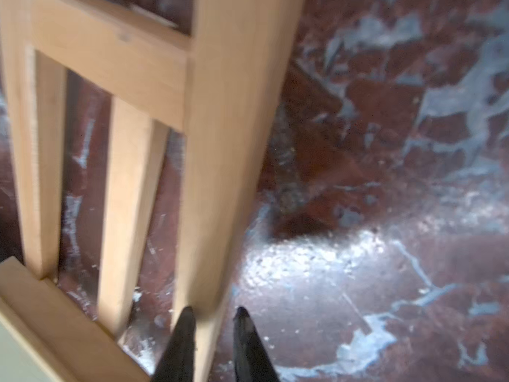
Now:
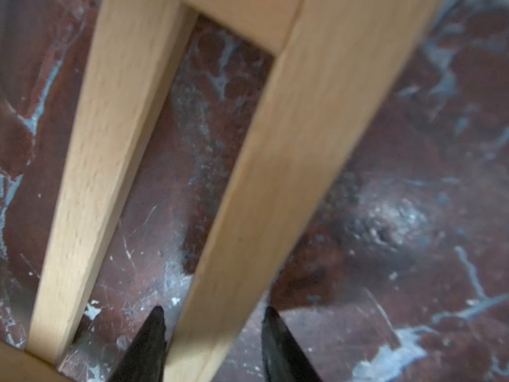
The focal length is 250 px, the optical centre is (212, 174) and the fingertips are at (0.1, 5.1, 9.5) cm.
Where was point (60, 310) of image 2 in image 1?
[115, 295]
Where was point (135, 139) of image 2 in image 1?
[143, 178]
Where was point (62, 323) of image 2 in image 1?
[116, 305]
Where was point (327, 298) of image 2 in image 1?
[300, 286]
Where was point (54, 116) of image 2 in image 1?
[95, 156]
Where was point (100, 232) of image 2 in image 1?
[131, 237]
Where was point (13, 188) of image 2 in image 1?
[77, 205]
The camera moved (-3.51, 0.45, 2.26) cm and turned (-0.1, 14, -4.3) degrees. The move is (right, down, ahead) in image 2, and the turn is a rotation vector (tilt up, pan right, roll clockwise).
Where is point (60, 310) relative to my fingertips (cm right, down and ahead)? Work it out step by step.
In image 1: (115, 295)
Lens distortion: small
Corrected for the turn = (115, 295) rotated by (0.1, -14, 4.3) degrees = (25, 301)
Parallax in x = 25 - 60 = -35 px
Pixels from centre = 25 - 212 = -187 px
Depth = (focal length · move right - pixels from centre · move ahead) / parallax = (250 · (-3.51) - (-187) · 2.26) / (-35) = (-877.5 - (-422.62)) / (-35) = -454.88 / (-35) = 13.0 cm
Right of the camera ≈ -7.9 cm
Down from the camera ≈ 6.6 cm
Offset = (right, down, depth) - fingertips = (-7.9, 6.6, 13.0) - (0.1, 5.1, 9.5) = (-8.0, 1.5, 3.5) cm
Between the fingers? no
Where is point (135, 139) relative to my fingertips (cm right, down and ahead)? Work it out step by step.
In image 1: (143, 178)
Lens distortion: small
Corrected for the turn = (143, 178) rotated by (0.1, -14, 4.3) degrees = (71, 170)
Parallax in x = 71 - 135 = -64 px
Pixels from centre = 71 - 212 = -141 px
Depth = (focal length · move right - pixels from centre · move ahead) / parallax = (250 · (-3.51) - (-141) · 2.26) / (-64) = (-877.5 - (-318.66)) / (-64) = -558.84 / (-64) = 8.7 cm
Right of the camera = (x - centre x) · depth / focal length = (135 - 212) · 8.7 / 250 = -2.7 cm
Down from the camera = (y - centre y) · depth / focal length = (139 - 174) · 8.7 / 250 = -1.2 cm
Offset = (right, down, depth) - fingertips = (-2.7, -1.2, 8.7) - (0.1, 5.1, 9.5) = (-2.8, -6.3, -0.8) cm
Between the fingers? no
